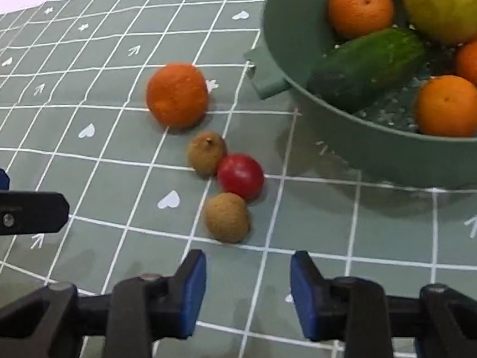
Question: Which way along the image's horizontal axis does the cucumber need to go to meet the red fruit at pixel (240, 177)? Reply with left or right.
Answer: Left.

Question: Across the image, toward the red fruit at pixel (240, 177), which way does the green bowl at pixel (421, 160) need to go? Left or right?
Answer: Left.

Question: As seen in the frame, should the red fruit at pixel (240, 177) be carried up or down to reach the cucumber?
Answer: Up.

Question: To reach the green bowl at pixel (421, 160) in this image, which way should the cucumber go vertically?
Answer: Down.

